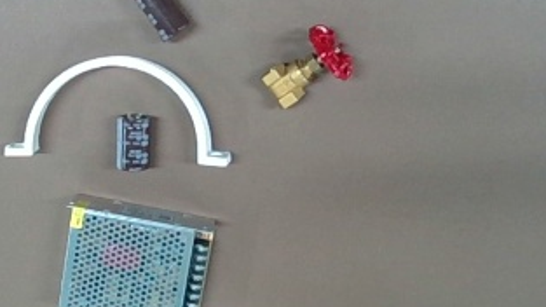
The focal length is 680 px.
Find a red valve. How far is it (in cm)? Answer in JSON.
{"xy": [335, 60], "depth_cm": 55.1}
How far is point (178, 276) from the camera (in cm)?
59.5
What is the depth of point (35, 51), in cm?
60.5
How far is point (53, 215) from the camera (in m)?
0.627
